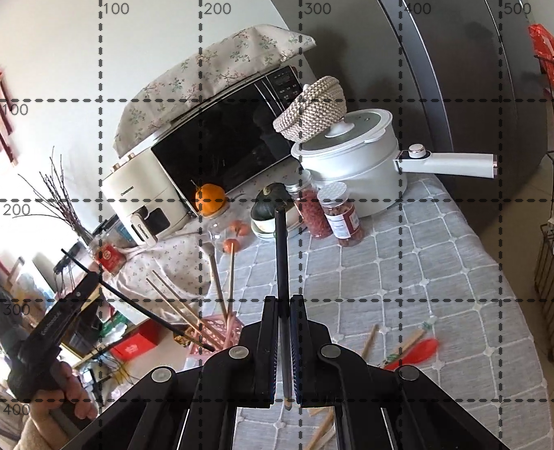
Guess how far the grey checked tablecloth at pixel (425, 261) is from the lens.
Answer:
358 mm
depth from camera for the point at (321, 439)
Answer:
223 mm
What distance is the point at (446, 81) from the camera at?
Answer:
381 mm
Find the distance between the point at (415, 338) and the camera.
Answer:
273 mm
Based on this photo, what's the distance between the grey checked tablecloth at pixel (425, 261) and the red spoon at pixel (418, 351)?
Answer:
161 mm
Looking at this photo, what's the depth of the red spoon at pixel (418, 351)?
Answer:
253 mm
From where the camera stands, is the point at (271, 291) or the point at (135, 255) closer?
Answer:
the point at (271, 291)
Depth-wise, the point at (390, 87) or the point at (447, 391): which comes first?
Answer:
the point at (447, 391)
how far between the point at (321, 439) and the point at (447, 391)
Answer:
166 mm
